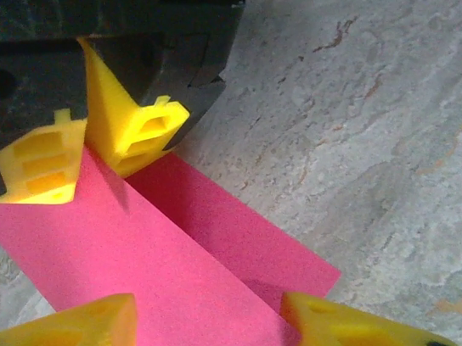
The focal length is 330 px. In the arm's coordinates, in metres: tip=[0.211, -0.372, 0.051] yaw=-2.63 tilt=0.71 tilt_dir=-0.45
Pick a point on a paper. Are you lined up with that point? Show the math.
Paper: at (262, 256)
Where the gripper would land, going straight down: (217, 306)
Gap right in the image ≈ 0.008 m
Gap up in the image ≈ 0.014 m
Image right, in the arm's axes = (cos(yaw), sin(yaw)) = (cos(-2.63), sin(-2.63)) = (-0.872, -0.490)
Image up, in the arm's axes = (-sin(yaw), cos(yaw)) = (0.490, -0.872)
Move = gap right × image right + gap up × image up = 0.008 × (-0.872, -0.490) + 0.014 × (0.490, -0.872) = (0.000, -0.016) m
New position = tip + move = (0.211, -0.372) + (0.000, -0.016) = (0.211, -0.388) m
Length of the move = √(0.000² + (-0.016)²) = 0.016 m
Lined up (within 0.02 m)? 0.016 < 0.02, so yes
